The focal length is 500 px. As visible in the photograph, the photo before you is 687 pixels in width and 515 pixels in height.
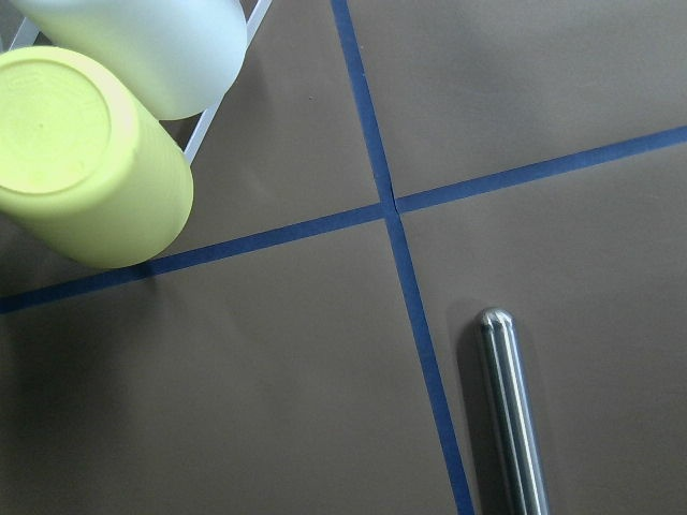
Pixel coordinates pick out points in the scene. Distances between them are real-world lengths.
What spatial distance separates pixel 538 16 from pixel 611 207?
4.91 inches

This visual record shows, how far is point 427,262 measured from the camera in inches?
12.06

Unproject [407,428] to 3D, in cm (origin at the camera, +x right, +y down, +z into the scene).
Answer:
(3.9, 10.3, 30.7)

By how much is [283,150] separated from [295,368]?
0.444ft

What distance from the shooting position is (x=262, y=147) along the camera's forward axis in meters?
0.310

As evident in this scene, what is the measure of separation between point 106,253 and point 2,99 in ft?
0.222

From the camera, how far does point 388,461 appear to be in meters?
0.307

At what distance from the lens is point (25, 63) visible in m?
0.156

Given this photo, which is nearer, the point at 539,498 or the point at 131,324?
the point at 539,498

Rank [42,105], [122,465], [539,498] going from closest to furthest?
1. [42,105]
2. [539,498]
3. [122,465]

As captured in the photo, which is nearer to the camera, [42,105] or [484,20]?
[42,105]

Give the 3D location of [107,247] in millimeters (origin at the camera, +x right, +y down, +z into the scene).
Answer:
(-92, -5, 195)

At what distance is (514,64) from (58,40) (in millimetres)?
246

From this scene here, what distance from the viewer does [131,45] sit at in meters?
0.181

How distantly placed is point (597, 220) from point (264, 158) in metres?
0.207

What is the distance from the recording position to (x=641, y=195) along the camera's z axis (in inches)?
11.86

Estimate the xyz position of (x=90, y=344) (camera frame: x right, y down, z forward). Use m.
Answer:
(-0.160, 0.053, 0.314)

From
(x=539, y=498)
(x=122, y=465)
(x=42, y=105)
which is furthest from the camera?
(x=122, y=465)

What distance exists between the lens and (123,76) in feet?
0.635

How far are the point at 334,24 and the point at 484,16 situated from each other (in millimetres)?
92

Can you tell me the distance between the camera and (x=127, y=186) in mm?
166

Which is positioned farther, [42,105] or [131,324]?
[131,324]

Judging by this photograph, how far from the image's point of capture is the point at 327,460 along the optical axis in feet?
1.011
